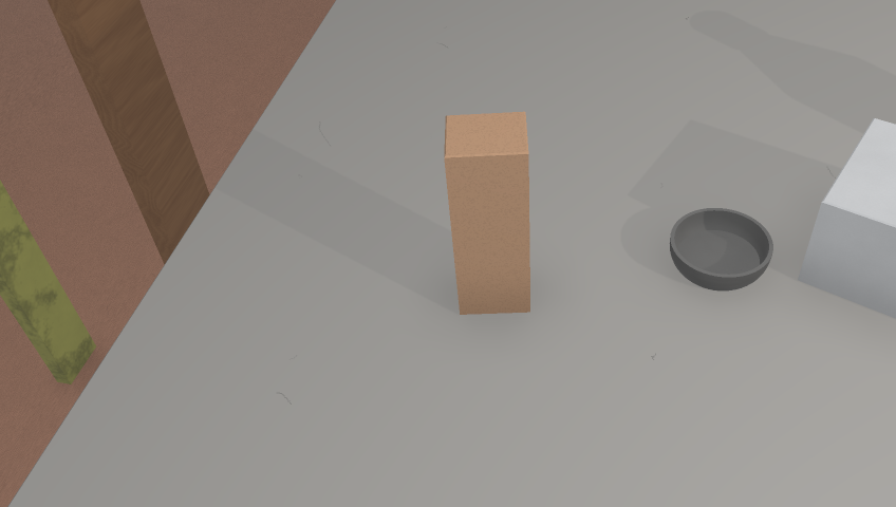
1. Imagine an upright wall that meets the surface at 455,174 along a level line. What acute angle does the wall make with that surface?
0°
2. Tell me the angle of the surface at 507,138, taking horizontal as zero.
0°
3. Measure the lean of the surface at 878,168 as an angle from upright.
90°
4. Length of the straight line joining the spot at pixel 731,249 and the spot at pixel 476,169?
19 centimetres
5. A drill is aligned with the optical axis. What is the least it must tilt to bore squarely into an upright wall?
45°
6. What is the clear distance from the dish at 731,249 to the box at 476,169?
9 centimetres
